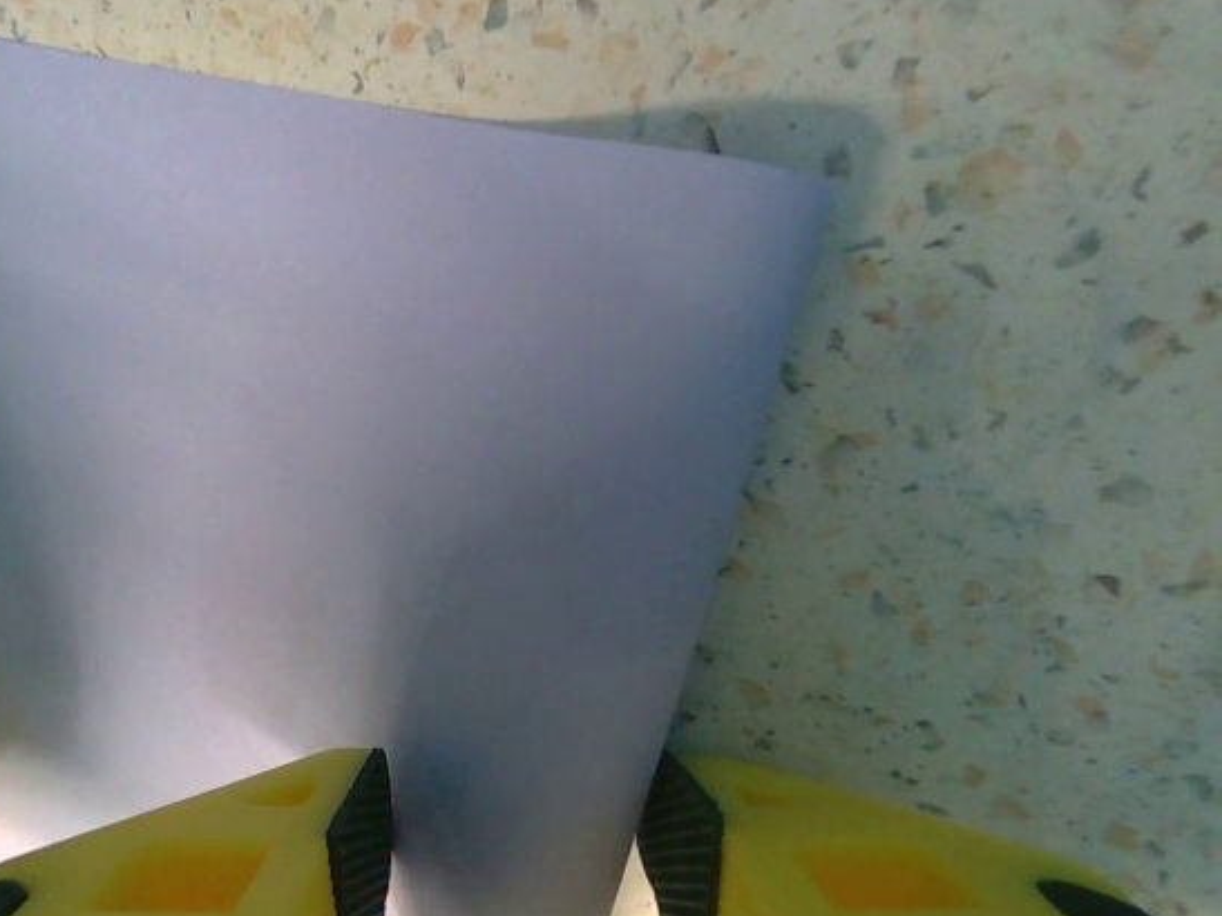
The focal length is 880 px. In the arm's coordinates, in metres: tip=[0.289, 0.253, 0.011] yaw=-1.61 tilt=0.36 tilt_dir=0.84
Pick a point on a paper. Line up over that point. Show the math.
Paper: pixel (356, 412)
Spot straight below the gripper: (523, 791)
Offset right in the picture ≈ -0.018 m
Offset up in the picture ≈ 0.040 m
Picture right, in the arm's axes = (cos(yaw), sin(yaw)) = (cos(-1.61), sin(-1.61)) = (-0.039, -0.999)
Picture up, in the arm's axes = (-sin(yaw), cos(yaw)) = (0.999, -0.039)
Move = offset right * picture right + offset up * picture up = -0.018 * (-0.039, -0.999) + 0.040 * (0.999, -0.039) = (0.041, 0.016) m
Target = tip + move = (0.289, 0.253) + (0.041, 0.016) = (0.330, 0.269) m
Length of the move = sqrt(0.041^2 + 0.016^2) = 0.044 m
Lined up before the move (within 0.02 m)? 0.044 >= 0.02, so no
